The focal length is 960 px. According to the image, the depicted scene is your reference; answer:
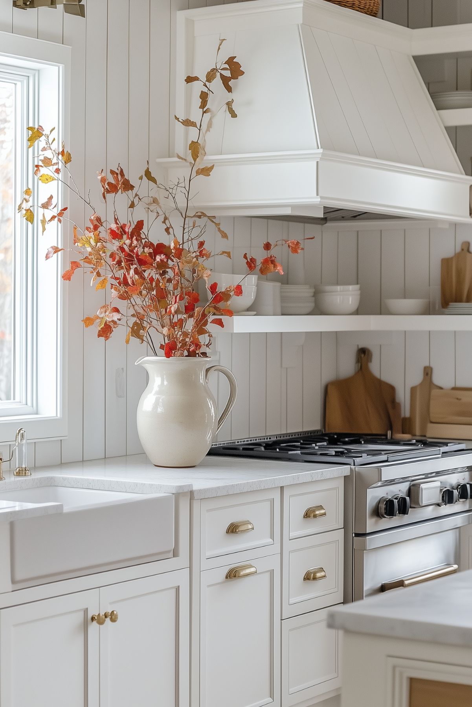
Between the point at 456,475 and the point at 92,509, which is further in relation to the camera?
the point at 456,475

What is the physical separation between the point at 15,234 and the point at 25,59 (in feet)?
1.79

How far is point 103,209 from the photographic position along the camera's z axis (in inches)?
128

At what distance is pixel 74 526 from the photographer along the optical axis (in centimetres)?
231

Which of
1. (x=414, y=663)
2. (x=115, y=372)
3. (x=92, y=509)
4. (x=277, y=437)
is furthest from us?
(x=277, y=437)

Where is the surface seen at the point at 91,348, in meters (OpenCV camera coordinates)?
(-0.49, -0.02, 3.23)

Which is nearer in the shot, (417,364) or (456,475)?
(456,475)

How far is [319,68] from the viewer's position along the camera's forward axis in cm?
342

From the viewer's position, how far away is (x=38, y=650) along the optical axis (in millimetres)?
2205

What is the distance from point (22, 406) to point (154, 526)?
0.80m

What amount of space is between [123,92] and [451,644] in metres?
2.54

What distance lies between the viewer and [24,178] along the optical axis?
310cm

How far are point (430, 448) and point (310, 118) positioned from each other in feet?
4.22

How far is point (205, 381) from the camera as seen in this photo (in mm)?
3045

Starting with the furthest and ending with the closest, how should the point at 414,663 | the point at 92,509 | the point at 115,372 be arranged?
the point at 115,372, the point at 92,509, the point at 414,663

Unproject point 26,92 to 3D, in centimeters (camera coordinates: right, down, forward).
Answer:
(-68, -85, 311)

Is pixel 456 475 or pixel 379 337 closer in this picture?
pixel 456 475

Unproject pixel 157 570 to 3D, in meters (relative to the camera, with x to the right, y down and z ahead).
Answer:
(-0.21, 0.57, 2.54)

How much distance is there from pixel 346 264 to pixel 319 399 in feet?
2.07

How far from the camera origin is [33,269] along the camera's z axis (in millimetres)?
3139

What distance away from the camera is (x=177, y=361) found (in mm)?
2961

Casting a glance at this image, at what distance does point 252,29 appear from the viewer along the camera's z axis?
3447 mm

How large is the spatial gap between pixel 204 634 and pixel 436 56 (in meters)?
2.57
